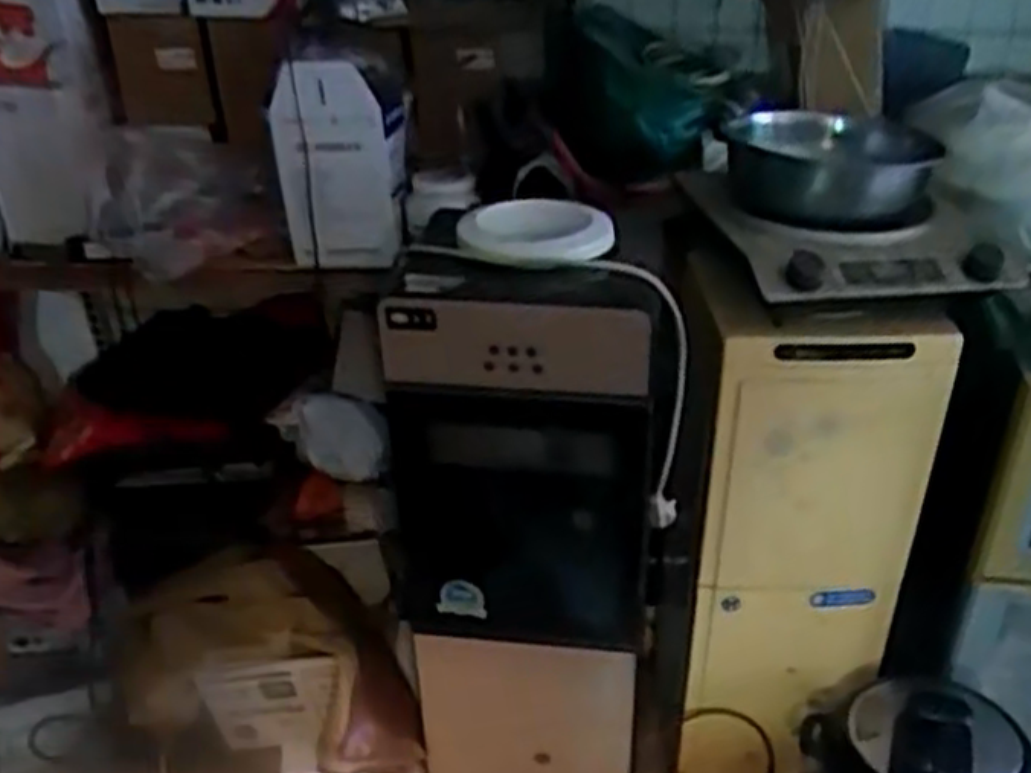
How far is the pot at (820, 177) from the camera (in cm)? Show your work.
Endpoints: (722, 133), (943, 158)
Real span ≈ 24.4 cm
Span in pixels = √((943 − 722)² + (158 − 133)²) = 222 px
Focal length ≈ 1060 px
Distance from the camera = focal length × real span / span in pixels = 1060 × 24.4 / 222 = 116.5 cm
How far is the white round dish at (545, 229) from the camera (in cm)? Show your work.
Endpoints: (456, 234), (615, 234)
Real span ≈ 17.0 cm
Span in pixels = 615 − 456 = 159 px
Distance from the camera = focal length × real span / span in pixels = 1060 × 17.0 / 159 = 113.3 cm
